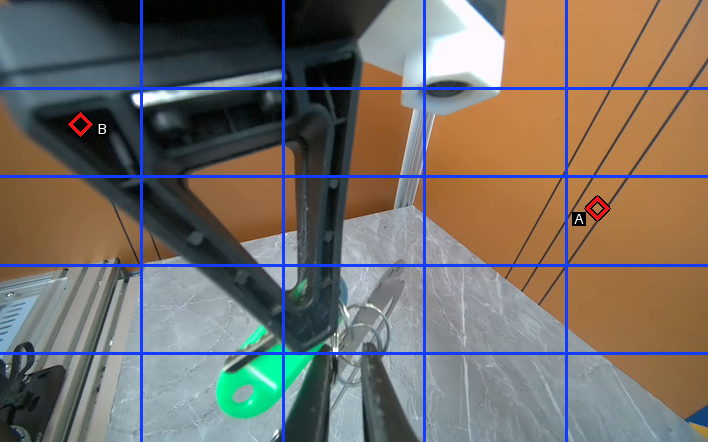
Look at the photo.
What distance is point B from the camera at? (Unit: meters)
Roughly 0.041 meters.
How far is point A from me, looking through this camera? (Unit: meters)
Roughly 0.402 meters.
